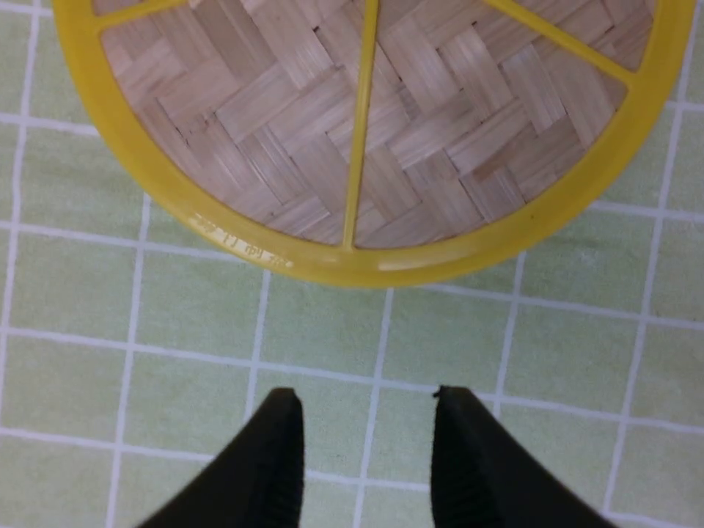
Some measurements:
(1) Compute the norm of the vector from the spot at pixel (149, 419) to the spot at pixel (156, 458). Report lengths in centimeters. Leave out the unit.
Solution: 1.5
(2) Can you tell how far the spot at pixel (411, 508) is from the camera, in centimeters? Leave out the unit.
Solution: 25.1
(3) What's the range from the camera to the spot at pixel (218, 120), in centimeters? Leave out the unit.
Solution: 22.4
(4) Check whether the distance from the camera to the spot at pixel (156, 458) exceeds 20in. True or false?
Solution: false
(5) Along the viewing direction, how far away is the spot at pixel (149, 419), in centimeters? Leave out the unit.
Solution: 24.8
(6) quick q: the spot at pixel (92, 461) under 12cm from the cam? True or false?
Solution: false
